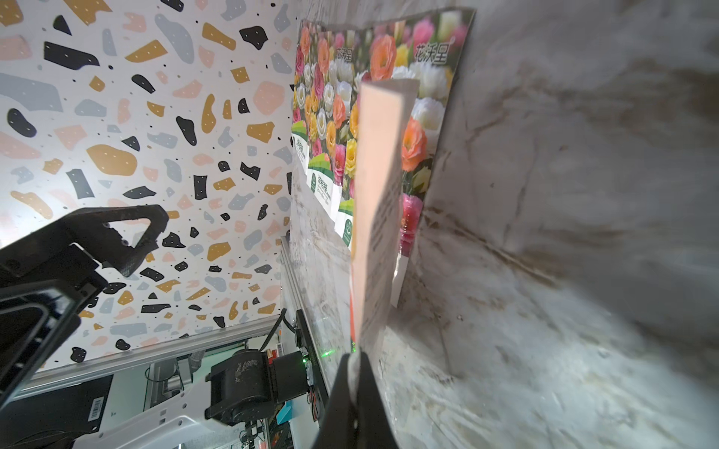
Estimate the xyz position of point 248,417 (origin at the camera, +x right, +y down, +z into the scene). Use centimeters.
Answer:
(-15.4, 26.6, 36.7)

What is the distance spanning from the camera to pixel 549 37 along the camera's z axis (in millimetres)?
90

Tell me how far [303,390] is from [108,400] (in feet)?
2.167

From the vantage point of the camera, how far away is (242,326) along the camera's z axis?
0.752 metres

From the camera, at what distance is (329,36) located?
0.842 feet

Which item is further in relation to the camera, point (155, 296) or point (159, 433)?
point (155, 296)

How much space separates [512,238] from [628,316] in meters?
0.041

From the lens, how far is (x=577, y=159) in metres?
0.086

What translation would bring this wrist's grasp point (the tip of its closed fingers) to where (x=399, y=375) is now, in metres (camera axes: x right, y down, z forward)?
(0.034, 0.060, 0.100)

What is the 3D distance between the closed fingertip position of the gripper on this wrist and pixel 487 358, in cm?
7.1

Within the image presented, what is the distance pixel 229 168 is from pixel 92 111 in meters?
0.212

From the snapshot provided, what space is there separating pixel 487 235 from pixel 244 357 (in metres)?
0.411

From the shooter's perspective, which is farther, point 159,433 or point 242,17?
point 242,17

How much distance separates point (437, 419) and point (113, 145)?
0.600m

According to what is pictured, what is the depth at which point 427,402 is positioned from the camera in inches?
6.62

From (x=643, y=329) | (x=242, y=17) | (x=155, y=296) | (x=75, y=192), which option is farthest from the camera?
(x=155, y=296)

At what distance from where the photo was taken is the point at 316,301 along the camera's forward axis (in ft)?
1.314

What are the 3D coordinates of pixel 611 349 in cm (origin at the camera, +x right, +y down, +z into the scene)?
(8.3, 3.8, 8.1)

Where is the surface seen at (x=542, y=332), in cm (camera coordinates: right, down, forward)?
(7.5, 4.1, 10.0)

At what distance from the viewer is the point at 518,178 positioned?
4.09 inches

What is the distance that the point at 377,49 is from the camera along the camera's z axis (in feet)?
0.615

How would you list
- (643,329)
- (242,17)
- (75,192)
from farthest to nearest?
1. (75,192)
2. (242,17)
3. (643,329)

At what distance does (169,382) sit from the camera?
79.1 centimetres

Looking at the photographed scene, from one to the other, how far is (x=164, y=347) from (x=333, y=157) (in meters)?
0.730

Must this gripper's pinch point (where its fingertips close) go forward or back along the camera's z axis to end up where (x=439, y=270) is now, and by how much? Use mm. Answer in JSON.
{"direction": "forward", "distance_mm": 52}

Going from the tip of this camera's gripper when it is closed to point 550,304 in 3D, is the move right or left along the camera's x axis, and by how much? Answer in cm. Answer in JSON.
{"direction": "right", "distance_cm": 7.5}

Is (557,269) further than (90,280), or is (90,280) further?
(90,280)
